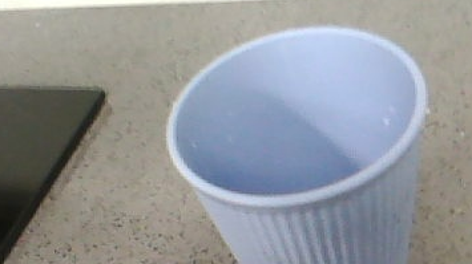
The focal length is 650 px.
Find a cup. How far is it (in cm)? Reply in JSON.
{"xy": [309, 195], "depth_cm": 17.9}
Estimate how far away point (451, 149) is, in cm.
32.5
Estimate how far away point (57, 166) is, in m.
0.380
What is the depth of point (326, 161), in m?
0.251
